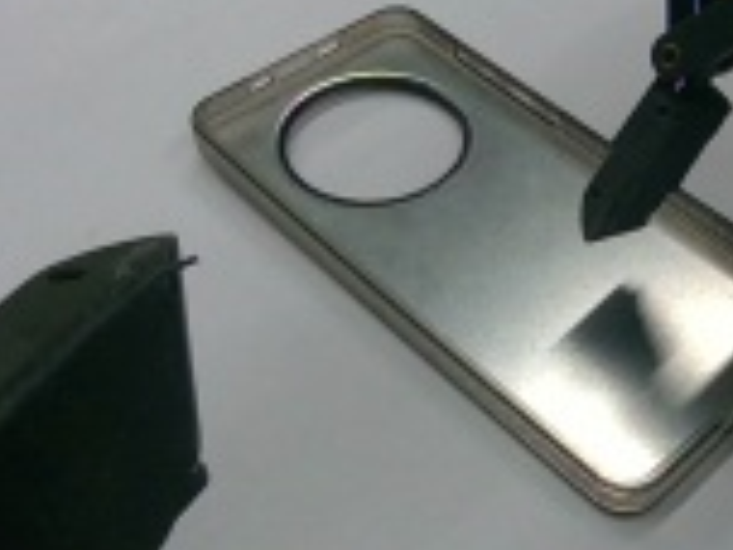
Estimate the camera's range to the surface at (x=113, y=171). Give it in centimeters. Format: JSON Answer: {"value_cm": 30.2}
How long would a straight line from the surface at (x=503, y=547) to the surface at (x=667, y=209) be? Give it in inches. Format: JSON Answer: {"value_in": 4.1}
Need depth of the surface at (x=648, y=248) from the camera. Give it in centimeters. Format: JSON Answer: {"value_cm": 26.2}
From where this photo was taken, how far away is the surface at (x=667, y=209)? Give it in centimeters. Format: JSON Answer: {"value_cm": 26.9}
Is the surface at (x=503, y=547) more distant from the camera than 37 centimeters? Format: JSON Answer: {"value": false}
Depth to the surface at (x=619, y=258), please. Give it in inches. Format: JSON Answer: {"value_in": 10.2}
